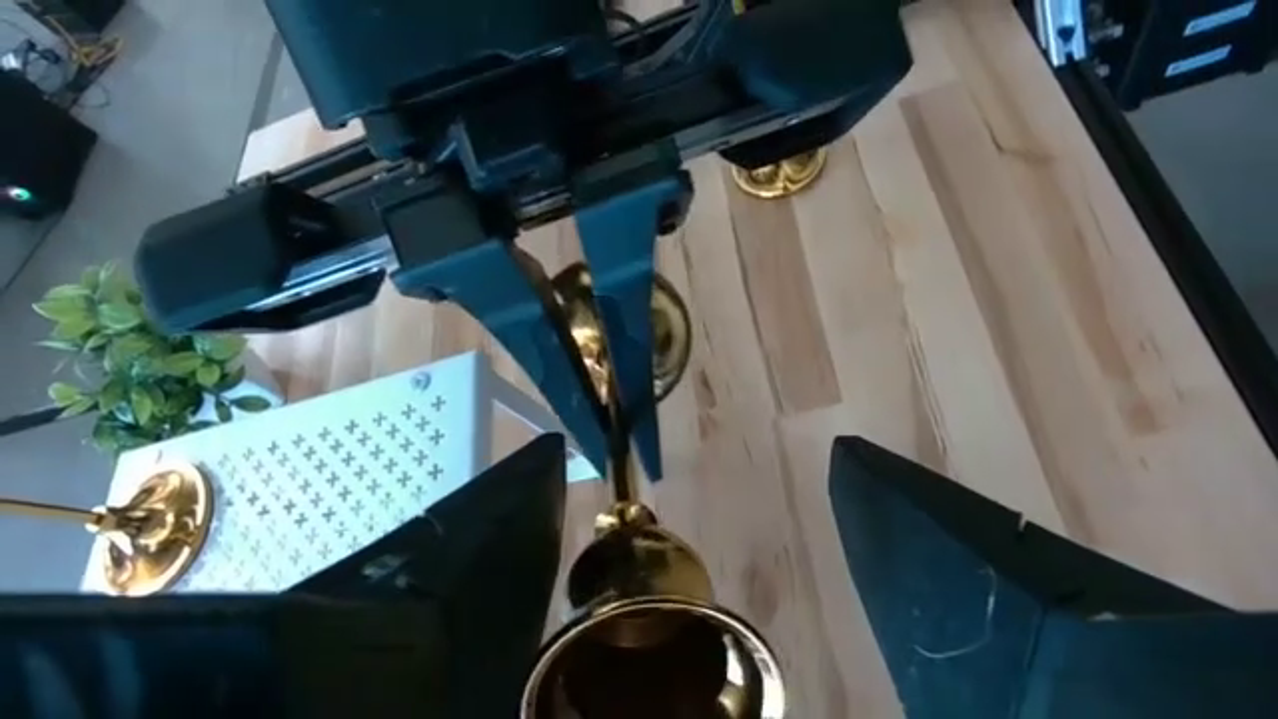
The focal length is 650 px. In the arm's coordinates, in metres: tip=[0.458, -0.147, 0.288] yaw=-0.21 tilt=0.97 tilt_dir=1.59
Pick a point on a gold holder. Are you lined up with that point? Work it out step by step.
Gold holder: at (152, 530)
Where the gripper would land, going straight down: (837, 682)
Offset right in the image ≈ -0.296 m
Offset up in the image ≈ 0.059 m
Image right, in the arm's axes = (cos(yaw), sin(yaw)) = (cos(-0.21), sin(-0.21)) = (0.978, -0.208)
Image up, in the arm's axes = (-sin(yaw), cos(yaw)) = (0.208, 0.978)
Move = offset right · image right + offset up · image up = -0.296 · (0.978, -0.208) + 0.059 · (0.208, 0.978) = (-0.277, 0.119) m
New position = tip + move = (0.458, -0.147) + (-0.277, 0.119) = (0.181, -0.028) m
Distance to move = √((-0.277)² + 0.119²) = 0.301 m
Lined up (within 0.02 m)? 0.301 ≥ 0.02, so no
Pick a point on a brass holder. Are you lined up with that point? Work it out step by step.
Brass holder: at (791, 178)
Where the gripper would land, going straight down: (837, 682)
Offset right in the image ≈ 0.023 m (measured in the arm's xy plane; from this camera angle, the point appears left of the landing spot)
Offset up in the image ≈ 0.320 m
Image right, in the arm's axes = (cos(yaw), sin(yaw)) = (cos(-0.21), sin(-0.21)) = (0.978, -0.208)
Image up, in the arm's axes = (-sin(yaw), cos(yaw)) = (0.208, 0.978)
Move = offset right · image right + offset up · image up = 0.023 · (0.978, -0.208) + 0.320 · (0.208, 0.978) = (0.089, 0.308) m
New position = tip + move = (0.458, -0.147) + (0.089, 0.308) = (0.547, 0.161) m
Distance to move = √(0.089² + 0.308²) = 0.321 m
Lined up (within 0.02 m)? 0.321 ≥ 0.02, so no
